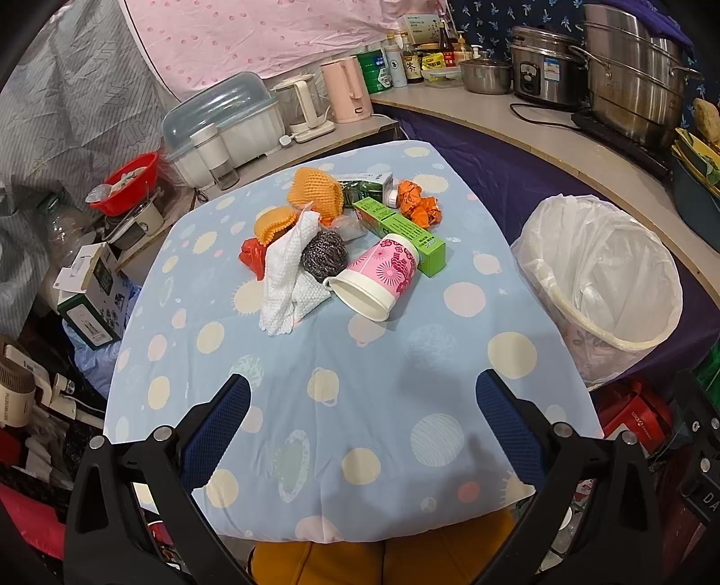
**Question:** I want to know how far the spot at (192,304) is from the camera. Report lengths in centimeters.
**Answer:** roughly 38.4 centimeters

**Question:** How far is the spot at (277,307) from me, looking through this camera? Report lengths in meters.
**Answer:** roughly 0.315 meters

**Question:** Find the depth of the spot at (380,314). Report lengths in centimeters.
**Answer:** roughly 27.9 centimeters

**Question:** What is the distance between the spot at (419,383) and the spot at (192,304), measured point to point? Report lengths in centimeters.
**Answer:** roughly 35.8 centimeters

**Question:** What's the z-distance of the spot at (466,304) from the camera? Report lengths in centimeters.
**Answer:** roughly 28.8 centimeters

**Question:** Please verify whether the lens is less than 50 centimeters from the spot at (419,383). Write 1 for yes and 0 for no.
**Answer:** 1

